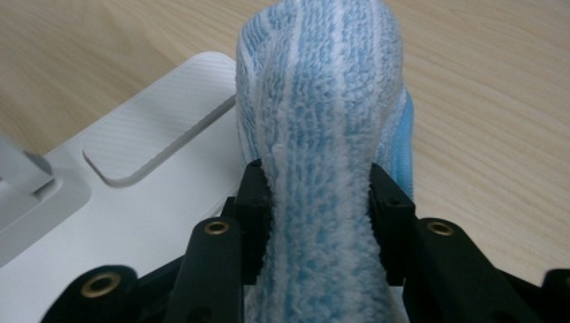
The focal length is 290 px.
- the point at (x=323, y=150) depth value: 7.5 cm
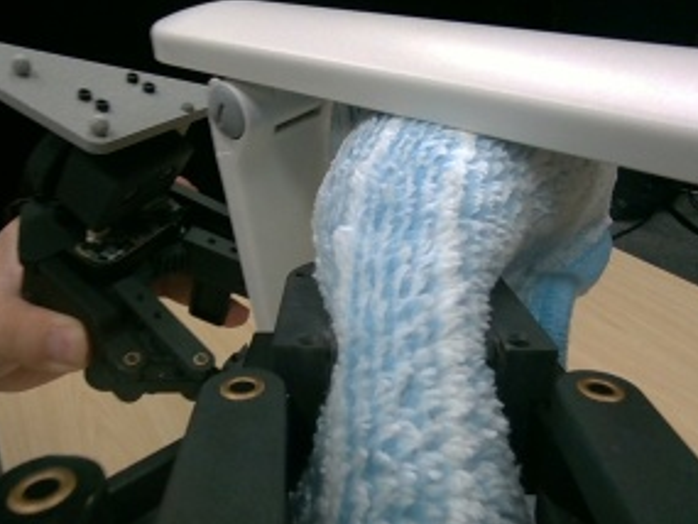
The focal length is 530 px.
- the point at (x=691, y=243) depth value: 168.7 cm
